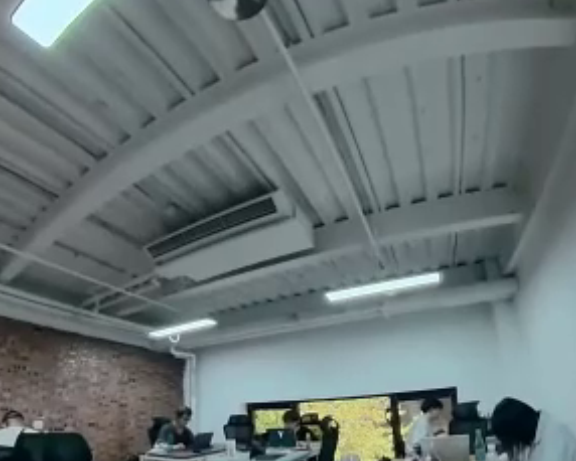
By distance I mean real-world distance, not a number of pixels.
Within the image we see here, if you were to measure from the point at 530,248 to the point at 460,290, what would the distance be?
0.96 m

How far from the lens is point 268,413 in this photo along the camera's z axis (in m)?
4.13

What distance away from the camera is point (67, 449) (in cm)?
90.7

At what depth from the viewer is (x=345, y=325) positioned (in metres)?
4.19

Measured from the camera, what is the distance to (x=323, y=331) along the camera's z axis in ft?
14.10

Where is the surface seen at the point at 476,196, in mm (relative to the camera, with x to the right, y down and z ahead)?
(1597, -388, 2470)

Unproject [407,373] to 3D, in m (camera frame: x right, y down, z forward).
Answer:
(1.611, 1.826, 3.528)

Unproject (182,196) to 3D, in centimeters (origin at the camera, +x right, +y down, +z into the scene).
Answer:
(-86.1, -30.6, 257.8)

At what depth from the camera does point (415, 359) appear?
355.7 cm

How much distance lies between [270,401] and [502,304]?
11.886 feet

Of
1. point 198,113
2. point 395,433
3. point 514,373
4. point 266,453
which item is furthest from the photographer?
point 395,433

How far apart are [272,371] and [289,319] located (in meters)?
1.07

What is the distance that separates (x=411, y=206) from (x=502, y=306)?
187.5cm

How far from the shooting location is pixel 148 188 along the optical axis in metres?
2.46

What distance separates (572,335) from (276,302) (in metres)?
3.68

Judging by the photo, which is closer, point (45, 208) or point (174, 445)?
point (45, 208)

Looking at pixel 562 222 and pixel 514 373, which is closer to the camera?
pixel 562 222

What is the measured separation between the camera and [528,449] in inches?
36.81

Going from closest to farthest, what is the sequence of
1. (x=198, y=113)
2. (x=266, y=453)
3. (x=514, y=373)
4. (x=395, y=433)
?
1. (x=198, y=113)
2. (x=266, y=453)
3. (x=514, y=373)
4. (x=395, y=433)

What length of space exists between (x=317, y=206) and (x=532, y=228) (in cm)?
187.4

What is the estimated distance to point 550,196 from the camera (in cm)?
186.1

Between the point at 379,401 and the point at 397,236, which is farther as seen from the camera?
the point at 379,401

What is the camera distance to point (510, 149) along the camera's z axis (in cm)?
208.4
